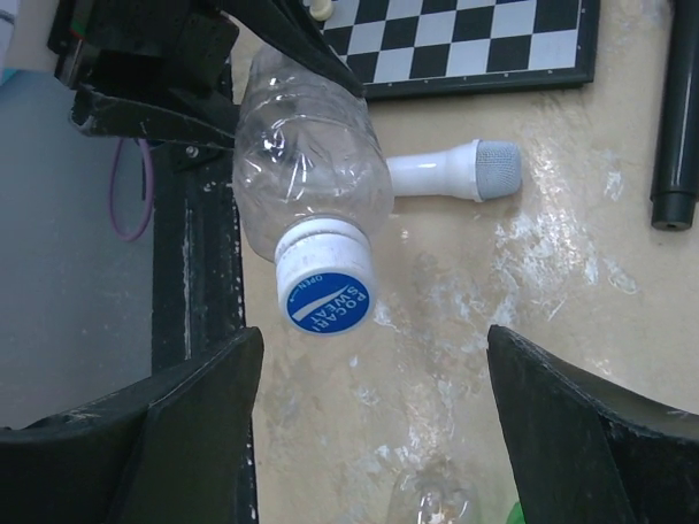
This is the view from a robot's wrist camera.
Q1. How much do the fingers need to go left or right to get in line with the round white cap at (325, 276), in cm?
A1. left by 1.3 cm

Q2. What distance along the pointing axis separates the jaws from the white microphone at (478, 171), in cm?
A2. around 20.3 cm

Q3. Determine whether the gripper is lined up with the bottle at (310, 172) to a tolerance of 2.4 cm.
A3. no

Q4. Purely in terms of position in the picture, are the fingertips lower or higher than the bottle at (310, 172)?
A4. lower

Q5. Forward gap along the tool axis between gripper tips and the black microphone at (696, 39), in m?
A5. around 0.258 m

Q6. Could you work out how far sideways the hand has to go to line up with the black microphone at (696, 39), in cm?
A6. right by 23.0 cm

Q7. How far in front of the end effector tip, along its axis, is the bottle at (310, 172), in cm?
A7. around 4.1 cm

